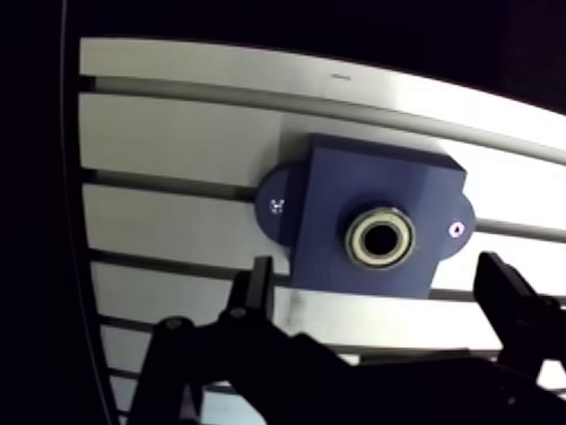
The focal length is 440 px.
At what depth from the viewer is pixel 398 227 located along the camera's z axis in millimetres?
196

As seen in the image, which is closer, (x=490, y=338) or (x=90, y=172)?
(x=90, y=172)

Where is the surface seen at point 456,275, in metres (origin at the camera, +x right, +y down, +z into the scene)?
(0.105, 0.038, 0.246)

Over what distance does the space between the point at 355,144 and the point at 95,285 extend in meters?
0.175

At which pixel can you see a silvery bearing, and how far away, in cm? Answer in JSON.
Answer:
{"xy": [381, 239], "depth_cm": 20.2}

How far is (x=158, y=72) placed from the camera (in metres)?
0.195

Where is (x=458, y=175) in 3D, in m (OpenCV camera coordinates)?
(0.082, -0.017, 0.192)

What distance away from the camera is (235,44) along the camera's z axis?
0.627 feet

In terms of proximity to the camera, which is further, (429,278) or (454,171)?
(429,278)

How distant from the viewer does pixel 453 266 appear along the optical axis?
9.56 inches

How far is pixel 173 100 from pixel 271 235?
8.4 cm

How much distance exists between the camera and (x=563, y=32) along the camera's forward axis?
7.20 inches

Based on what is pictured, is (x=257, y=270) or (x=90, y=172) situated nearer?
(x=257, y=270)

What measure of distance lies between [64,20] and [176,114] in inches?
3.05

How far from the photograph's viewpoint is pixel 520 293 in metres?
0.130

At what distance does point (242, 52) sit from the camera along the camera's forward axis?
0.629 ft

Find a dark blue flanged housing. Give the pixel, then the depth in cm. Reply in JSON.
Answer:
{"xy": [321, 204], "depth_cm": 19.8}

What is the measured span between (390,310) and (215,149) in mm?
142

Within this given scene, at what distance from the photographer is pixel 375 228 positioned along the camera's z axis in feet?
0.660
